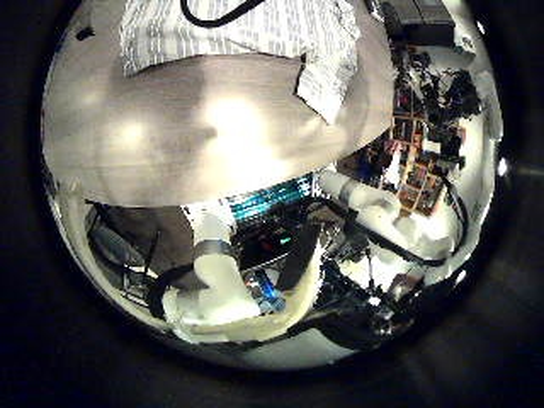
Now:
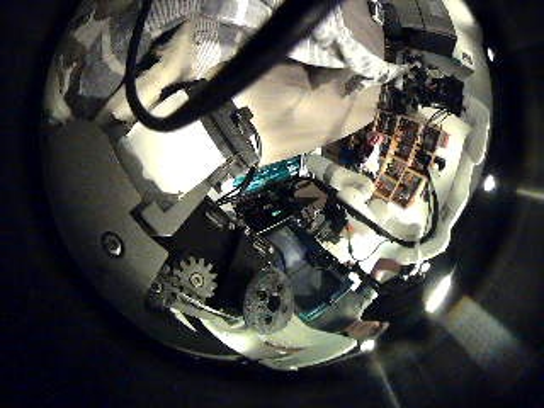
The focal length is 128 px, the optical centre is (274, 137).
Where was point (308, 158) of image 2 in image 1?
[321, 176]
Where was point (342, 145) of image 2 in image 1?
[359, 158]
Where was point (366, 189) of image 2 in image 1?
[392, 207]
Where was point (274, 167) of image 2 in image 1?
[281, 188]
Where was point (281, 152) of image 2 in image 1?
[283, 171]
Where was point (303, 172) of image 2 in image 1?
[316, 192]
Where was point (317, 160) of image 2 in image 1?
[331, 177]
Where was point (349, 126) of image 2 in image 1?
[365, 136]
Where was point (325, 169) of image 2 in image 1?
[341, 187]
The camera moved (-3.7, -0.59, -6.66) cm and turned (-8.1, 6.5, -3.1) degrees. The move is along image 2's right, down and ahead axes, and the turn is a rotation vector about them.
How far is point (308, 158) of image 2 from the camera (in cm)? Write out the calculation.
In image 1: (321, 176)
Lens distortion: small
Corrected for the turn = (321, 176) rotated by (8.1, -6.5, 3.1) degrees = (302, 158)
Disparity in x = 302 - 308 = -6 px, too small to triangulate
Depth: about 58.0 cm
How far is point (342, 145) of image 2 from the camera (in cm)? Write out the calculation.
In image 1: (359, 158)
Lens distortion: too large to triangulate
Depth: about 218.3 cm
